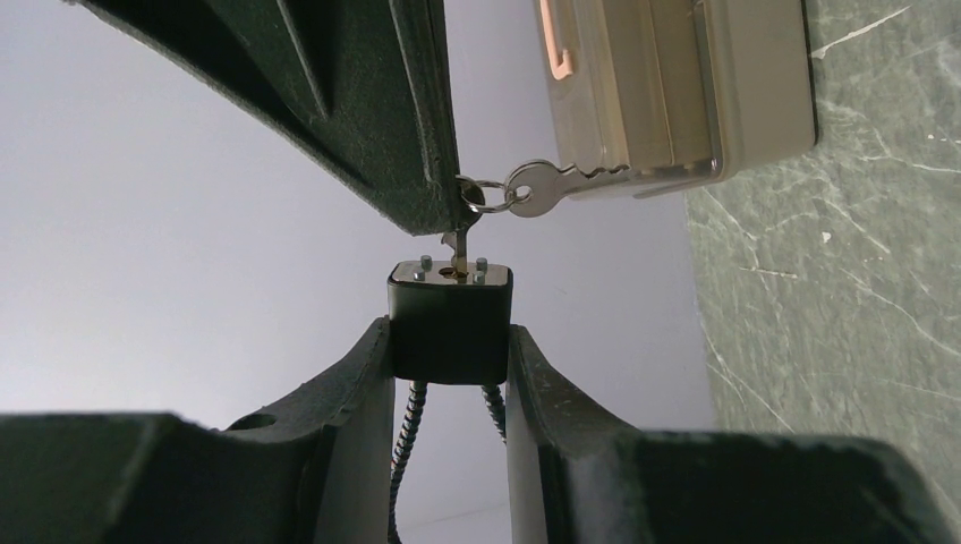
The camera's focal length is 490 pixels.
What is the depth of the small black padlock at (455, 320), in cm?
13.2
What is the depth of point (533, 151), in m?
0.733
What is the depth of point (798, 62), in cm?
46.7
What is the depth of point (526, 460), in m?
0.084
